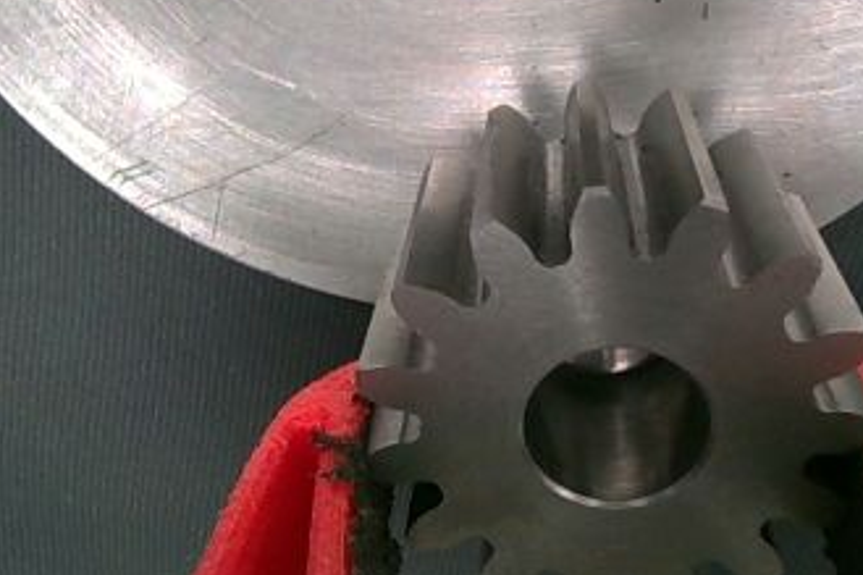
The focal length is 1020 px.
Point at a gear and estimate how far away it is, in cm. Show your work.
Position in the image: (620, 340)
Endpoints: (392, 273), (856, 447)
Span in the image = sqrt((856 - 392)**2 + (447 - 273)**2) = 496 px
Actual span ~ 3.9 cm
Depth = focal length * actual span / span in the image = 1020 * 3.9 / 496 = 8.0 cm
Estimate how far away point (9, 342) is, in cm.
14.4
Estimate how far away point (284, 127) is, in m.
0.120
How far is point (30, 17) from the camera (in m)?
0.118
